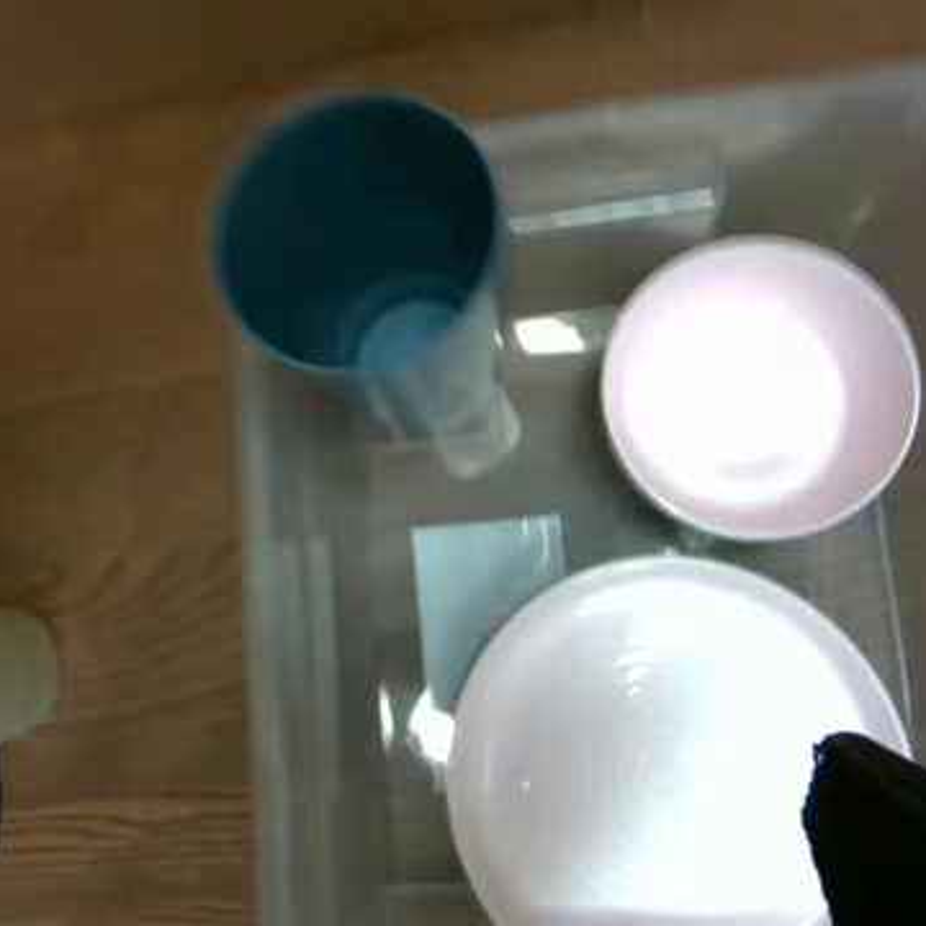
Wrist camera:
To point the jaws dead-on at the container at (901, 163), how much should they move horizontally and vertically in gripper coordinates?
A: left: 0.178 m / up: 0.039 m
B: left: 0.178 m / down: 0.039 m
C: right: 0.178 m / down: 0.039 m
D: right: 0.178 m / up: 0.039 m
D: right: 0.178 m / up: 0.039 m
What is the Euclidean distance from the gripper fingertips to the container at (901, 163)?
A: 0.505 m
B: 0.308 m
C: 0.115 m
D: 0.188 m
B: 0.308 m
